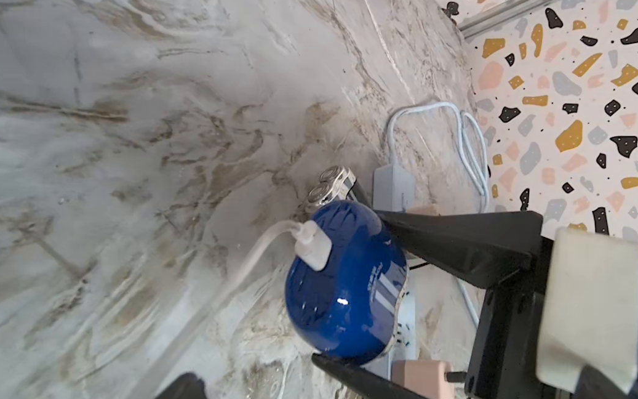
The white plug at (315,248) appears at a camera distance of 6.0 inches.
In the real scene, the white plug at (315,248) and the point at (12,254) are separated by 5.4 inches, point to point.
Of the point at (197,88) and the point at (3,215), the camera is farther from the point at (197,88).
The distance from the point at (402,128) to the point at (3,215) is 15.6 inches.
